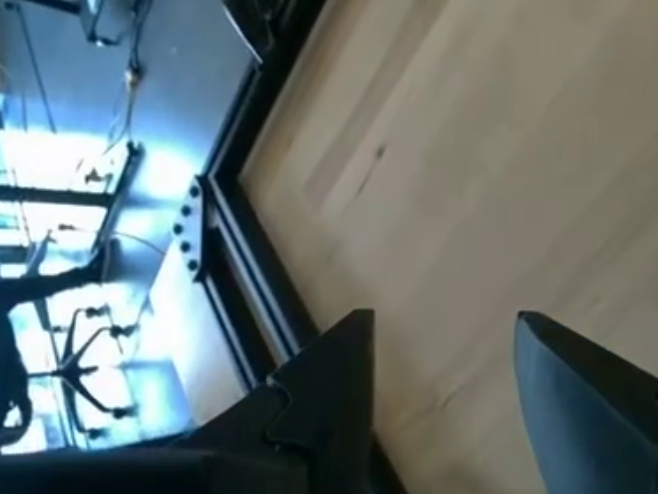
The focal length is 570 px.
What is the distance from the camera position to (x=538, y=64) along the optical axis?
25.0 cm

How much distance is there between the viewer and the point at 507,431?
0.847 feet

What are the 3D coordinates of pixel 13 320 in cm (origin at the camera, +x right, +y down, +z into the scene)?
(-139.5, 32.7, 273.5)

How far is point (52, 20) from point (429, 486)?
173.17 inches

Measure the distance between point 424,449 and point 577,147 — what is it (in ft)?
0.564

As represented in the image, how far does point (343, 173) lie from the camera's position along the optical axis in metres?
0.358

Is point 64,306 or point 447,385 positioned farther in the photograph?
point 64,306

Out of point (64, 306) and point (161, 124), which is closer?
point (161, 124)

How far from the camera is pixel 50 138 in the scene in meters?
3.993

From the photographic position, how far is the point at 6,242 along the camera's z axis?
11.039 ft

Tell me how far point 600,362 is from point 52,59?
14.644 feet

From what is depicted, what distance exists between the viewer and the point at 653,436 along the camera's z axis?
5.8cm

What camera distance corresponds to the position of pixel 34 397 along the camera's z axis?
269.0 cm

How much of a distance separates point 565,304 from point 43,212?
3530 mm

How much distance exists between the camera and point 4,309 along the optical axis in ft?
8.736

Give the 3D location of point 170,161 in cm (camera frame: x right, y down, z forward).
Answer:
(-66.7, -36.6, 253.8)

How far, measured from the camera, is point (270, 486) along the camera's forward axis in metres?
0.045

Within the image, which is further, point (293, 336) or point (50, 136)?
point (50, 136)

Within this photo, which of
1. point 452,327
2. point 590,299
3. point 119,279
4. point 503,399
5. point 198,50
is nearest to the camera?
point 590,299

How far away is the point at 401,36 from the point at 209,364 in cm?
29.0

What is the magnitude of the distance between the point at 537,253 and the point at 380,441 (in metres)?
0.147

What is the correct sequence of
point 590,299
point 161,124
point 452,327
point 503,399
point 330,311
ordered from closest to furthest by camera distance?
point 590,299, point 503,399, point 452,327, point 330,311, point 161,124

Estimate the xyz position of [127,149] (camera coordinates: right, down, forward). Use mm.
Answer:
(-961, -475, 2901)
